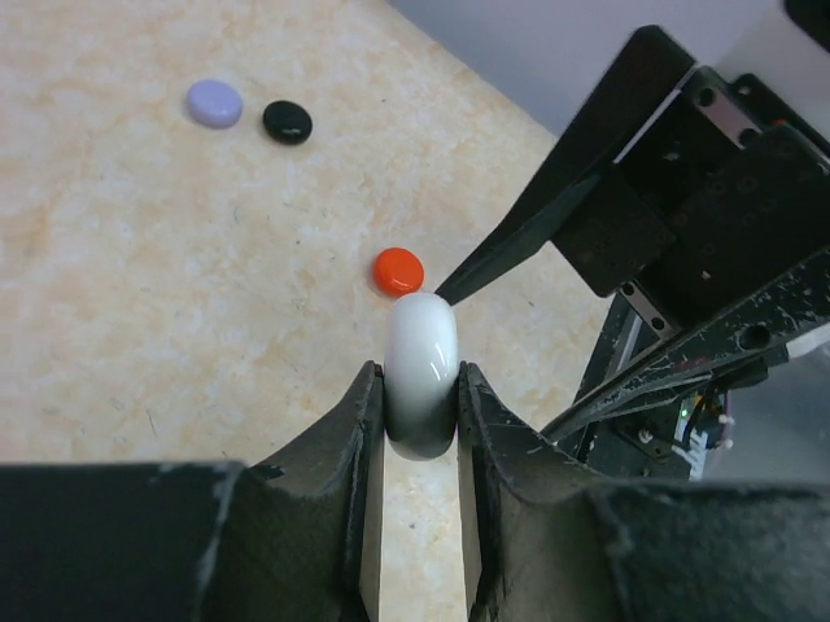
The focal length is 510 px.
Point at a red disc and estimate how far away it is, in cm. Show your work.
Position in the image: (397, 270)
Opposite edges: (371, 272), (424, 272)
Size in the image = 424 - 371 = 53 px
True size: about 5.0 cm
Distance from the camera = focal length * true size / size in the image = 510 * 5.0 / 53 = 48.1 cm
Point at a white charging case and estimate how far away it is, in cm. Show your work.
Position in the image: (423, 349)
Opposite edges: (422, 292), (422, 460)
Size in the image = 460 - 292 = 168 px
True size: about 4.7 cm
Distance from the camera = focal length * true size / size in the image = 510 * 4.7 / 168 = 14.3 cm
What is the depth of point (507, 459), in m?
0.08
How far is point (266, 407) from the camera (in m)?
0.39
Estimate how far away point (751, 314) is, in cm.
16.2
